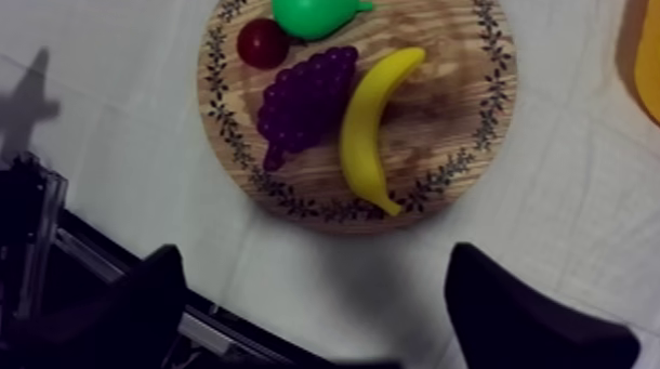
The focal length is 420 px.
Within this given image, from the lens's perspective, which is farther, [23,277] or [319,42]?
[23,277]

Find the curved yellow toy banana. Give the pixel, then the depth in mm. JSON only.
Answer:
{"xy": [368, 128], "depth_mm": 350}

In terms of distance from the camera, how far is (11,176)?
1.287 feet

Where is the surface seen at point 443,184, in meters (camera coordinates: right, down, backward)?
(0.101, 0.000, -0.367)

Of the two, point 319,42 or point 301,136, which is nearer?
point 301,136

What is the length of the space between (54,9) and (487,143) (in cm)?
56.4

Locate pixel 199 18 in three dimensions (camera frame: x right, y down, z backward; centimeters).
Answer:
(-14.0, -17.8, -41.2)

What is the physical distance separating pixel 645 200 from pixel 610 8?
204 millimetres

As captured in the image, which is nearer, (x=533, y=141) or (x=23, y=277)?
(x=533, y=141)

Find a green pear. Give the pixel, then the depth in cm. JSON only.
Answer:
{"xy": [314, 3], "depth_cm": 34.0}

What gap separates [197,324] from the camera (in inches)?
16.50

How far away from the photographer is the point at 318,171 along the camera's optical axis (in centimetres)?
38.9

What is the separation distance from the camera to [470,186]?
36.1cm

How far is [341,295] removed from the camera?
0.397 m

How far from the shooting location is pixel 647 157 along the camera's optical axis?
341 mm

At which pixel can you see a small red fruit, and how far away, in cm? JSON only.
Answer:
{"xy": [263, 41], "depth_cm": 36.0}

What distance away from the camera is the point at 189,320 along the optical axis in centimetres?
42.0

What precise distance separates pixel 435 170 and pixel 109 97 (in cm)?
36.8

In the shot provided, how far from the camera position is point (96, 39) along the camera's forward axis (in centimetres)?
43.7

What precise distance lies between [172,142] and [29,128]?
0.246 metres
